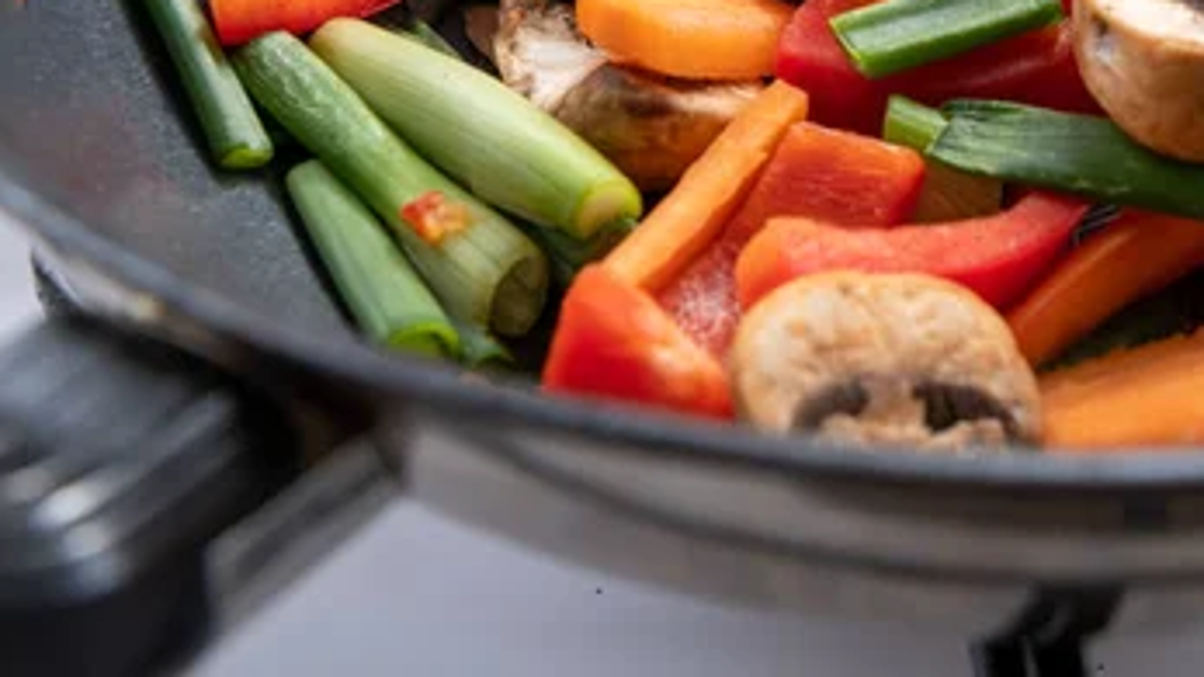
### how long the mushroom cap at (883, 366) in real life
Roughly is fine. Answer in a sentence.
Tip to tip, the mushroom cap at (883, 366) measures about 0.04 meters.

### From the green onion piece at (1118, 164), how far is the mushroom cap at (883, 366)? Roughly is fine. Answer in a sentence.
From the green onion piece at (1118, 164) to the mushroom cap at (883, 366) it is 0.06 meters.

